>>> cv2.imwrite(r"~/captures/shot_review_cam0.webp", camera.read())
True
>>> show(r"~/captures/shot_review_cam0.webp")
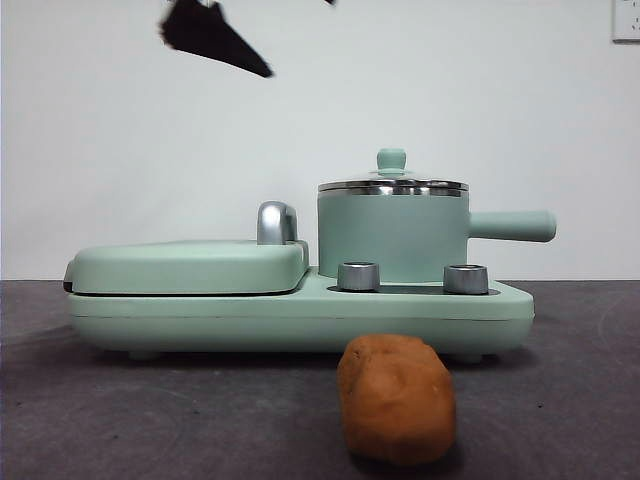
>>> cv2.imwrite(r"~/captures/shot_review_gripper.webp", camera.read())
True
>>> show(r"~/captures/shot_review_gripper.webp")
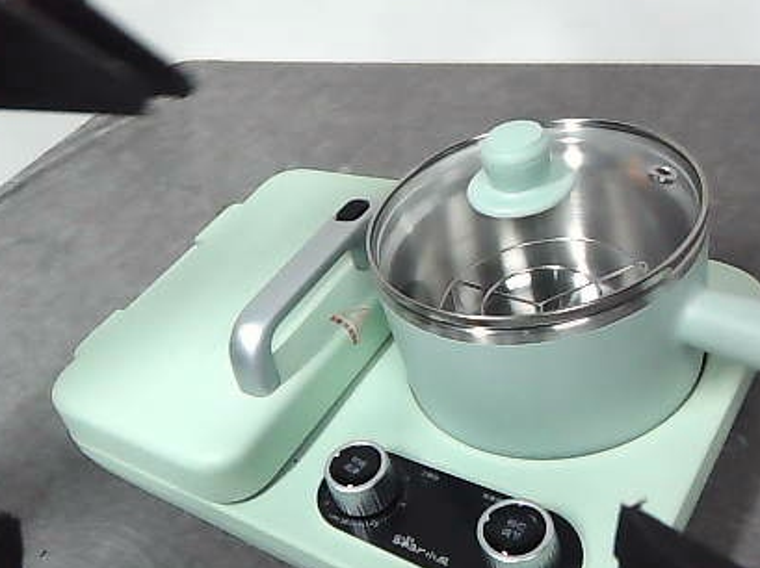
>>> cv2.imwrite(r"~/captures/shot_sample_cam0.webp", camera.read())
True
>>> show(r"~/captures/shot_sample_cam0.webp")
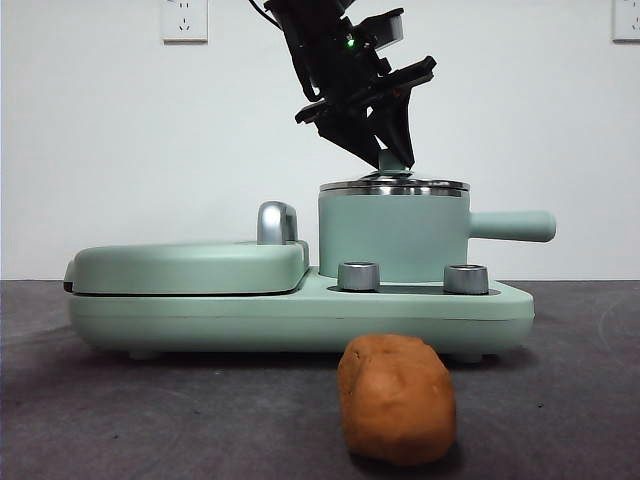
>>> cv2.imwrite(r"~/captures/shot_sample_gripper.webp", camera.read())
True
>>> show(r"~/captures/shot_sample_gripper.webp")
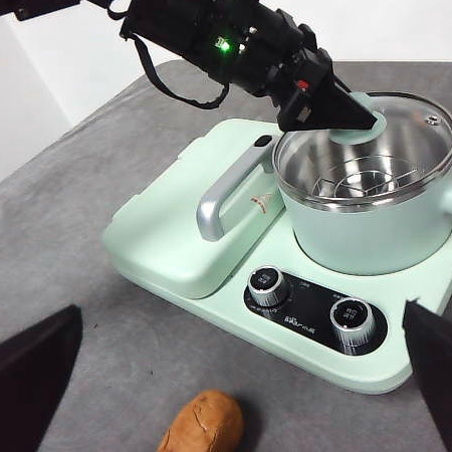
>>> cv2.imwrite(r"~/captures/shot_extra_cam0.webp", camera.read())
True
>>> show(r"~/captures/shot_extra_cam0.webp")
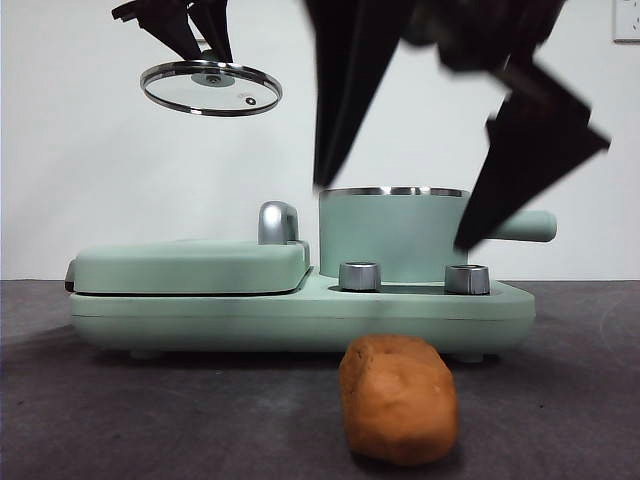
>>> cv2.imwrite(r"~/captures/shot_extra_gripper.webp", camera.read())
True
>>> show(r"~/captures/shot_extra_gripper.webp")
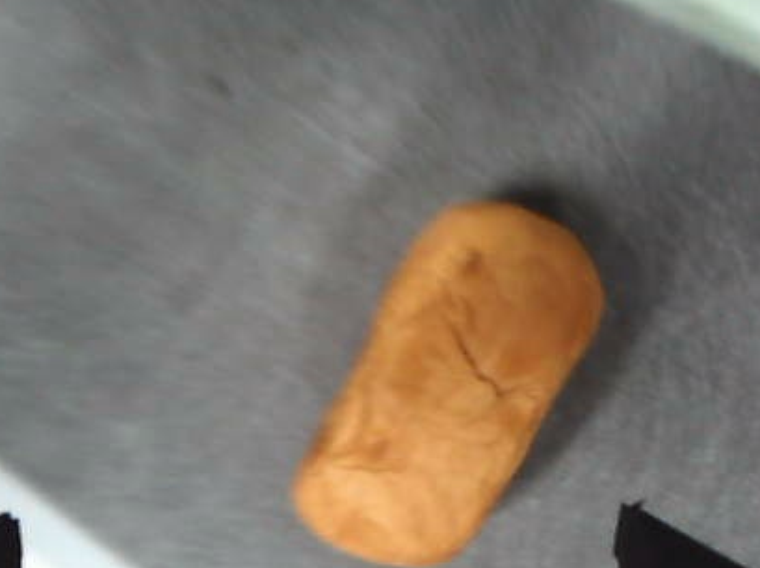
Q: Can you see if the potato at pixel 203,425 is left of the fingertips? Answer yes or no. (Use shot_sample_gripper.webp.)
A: Yes
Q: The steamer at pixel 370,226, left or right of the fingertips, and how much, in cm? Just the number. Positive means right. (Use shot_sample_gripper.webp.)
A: +10.2
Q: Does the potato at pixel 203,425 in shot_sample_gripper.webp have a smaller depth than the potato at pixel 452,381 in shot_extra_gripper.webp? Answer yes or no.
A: No
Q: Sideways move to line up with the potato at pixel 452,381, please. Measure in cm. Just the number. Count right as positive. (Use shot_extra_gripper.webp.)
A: +2.8
